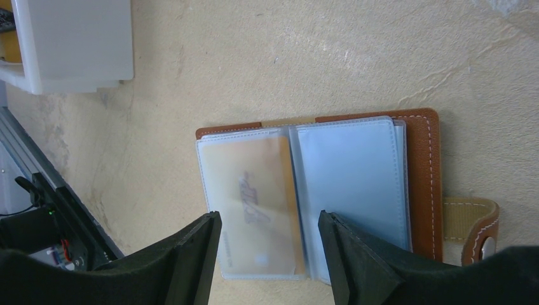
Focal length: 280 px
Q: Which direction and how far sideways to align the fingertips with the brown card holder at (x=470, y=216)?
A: Right: 9.0 cm.
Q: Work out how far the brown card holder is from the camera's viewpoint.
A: About 12.2 cm.
